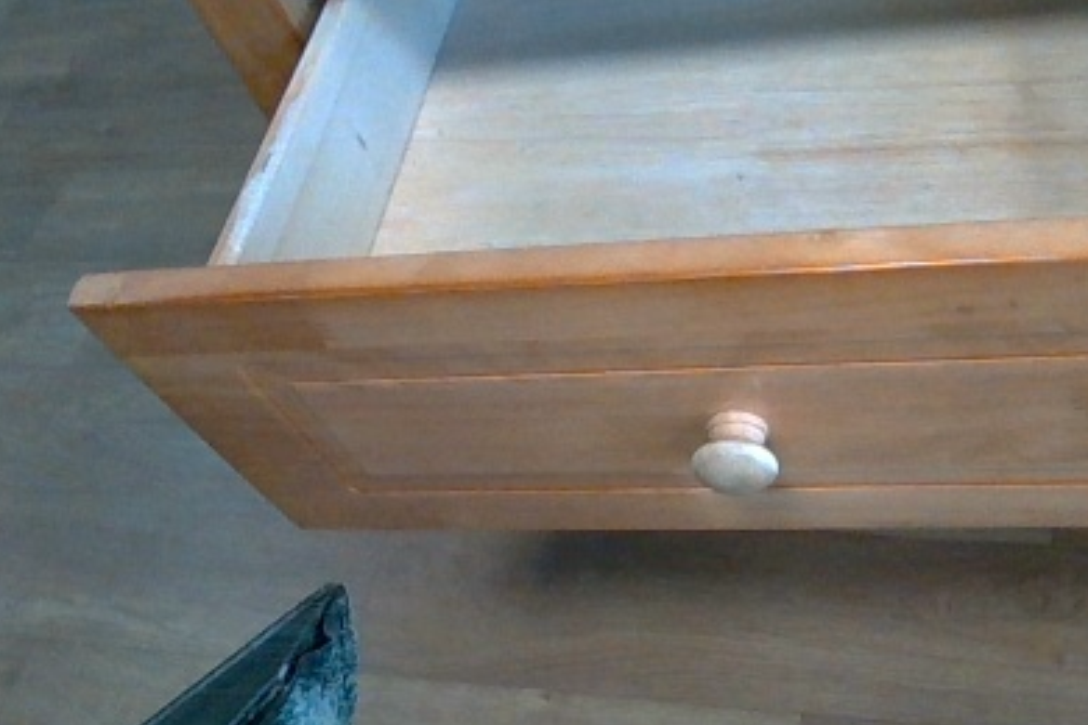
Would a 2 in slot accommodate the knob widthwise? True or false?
true
